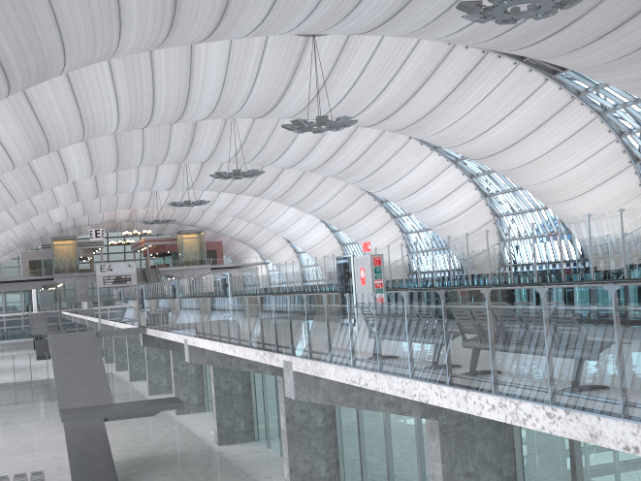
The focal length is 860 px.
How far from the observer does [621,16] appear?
36316 mm

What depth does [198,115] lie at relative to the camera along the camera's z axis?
170 ft

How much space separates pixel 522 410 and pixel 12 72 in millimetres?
25786

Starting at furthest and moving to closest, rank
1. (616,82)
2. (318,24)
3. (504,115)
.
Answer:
(504,115) → (616,82) → (318,24)

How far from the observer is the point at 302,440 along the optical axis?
25.3m

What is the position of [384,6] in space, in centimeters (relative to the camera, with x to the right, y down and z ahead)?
(254, -928, 3459)

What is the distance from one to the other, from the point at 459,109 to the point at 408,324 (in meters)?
44.6

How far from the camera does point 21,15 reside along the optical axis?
27003 mm

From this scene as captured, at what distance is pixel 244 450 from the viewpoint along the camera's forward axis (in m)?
33.2

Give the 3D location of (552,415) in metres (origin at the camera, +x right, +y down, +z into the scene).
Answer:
(2.07, 1.56, 7.65)

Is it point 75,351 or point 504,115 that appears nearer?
point 75,351

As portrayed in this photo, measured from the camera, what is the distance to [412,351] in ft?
33.8

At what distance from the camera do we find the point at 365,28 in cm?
3758

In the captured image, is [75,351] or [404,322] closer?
[404,322]

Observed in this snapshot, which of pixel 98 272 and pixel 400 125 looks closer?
pixel 98 272

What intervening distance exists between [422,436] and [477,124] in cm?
3729

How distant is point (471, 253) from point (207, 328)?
6892 mm

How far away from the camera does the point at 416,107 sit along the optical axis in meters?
53.2

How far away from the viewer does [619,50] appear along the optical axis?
128ft

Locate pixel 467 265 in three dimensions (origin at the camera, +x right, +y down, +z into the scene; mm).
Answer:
(3688, 625, 21584)

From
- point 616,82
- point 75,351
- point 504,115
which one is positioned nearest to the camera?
point 75,351

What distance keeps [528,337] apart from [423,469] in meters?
13.1

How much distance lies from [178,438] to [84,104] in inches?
752
